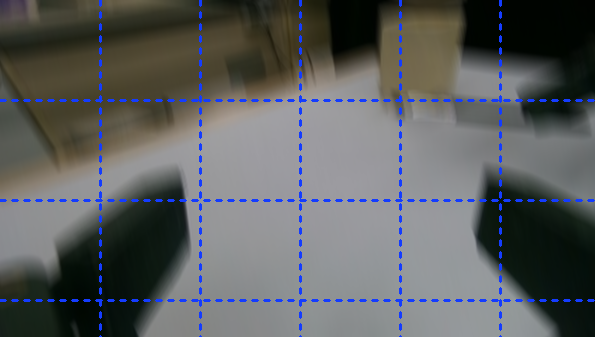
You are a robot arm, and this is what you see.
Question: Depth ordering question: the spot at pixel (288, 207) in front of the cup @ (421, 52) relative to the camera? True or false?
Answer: True.

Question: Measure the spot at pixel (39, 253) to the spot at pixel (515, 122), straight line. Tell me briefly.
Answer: Straight line: 48.6 cm.

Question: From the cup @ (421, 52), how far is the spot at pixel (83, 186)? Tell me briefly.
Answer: Looks like 40.5 cm.

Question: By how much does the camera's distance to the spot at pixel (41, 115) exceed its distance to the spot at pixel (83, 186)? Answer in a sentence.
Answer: It's 81.4 cm deeper.

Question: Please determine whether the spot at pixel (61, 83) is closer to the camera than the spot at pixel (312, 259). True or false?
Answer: False.

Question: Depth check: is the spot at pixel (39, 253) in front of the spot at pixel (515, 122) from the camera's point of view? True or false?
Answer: True.

